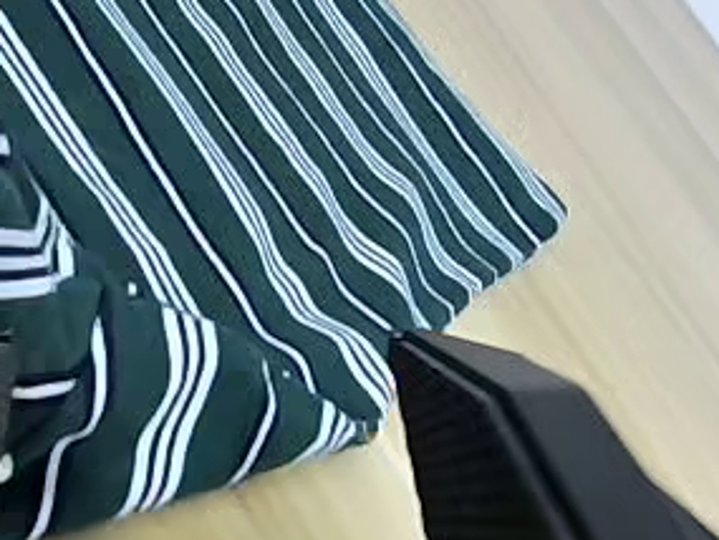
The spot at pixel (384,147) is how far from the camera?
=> 24.7 centimeters
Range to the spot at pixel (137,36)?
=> 18.9 centimeters
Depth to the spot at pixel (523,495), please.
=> 6.9 centimeters
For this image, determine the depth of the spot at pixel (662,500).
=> 6.8 centimeters
